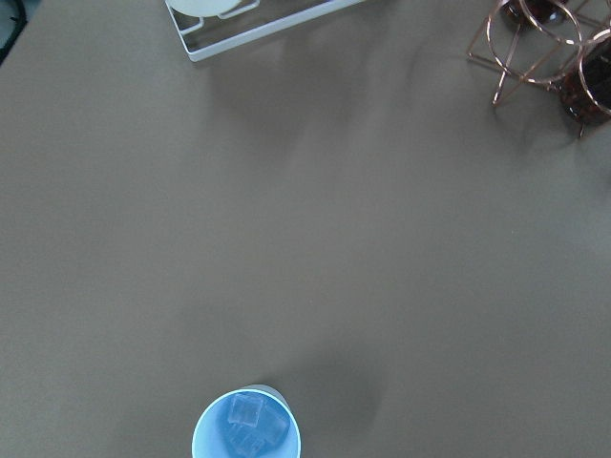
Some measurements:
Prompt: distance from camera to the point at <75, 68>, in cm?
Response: 43.4 cm.

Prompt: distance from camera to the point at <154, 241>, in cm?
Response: 41.0 cm.

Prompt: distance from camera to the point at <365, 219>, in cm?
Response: 41.6 cm.

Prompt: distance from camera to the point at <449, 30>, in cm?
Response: 44.6 cm.

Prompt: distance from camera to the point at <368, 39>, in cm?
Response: 44.4 cm.

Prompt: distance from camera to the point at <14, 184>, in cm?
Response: 41.6 cm.

